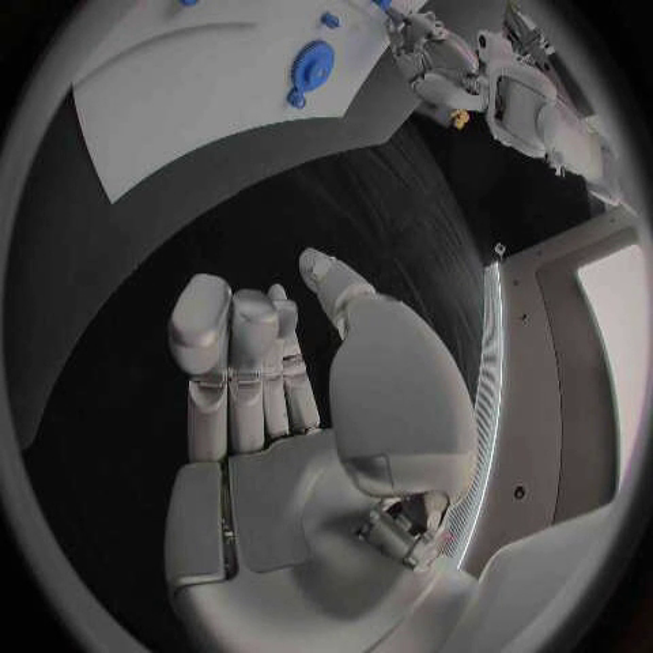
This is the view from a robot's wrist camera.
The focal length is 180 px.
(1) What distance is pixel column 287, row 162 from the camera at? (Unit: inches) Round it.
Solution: 12 in
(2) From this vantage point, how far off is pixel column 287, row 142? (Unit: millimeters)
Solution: 252 mm
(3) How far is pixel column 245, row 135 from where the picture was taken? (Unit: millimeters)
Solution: 174 mm
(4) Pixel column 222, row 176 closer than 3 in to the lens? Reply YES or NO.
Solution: NO
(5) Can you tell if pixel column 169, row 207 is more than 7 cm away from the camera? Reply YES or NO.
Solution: YES
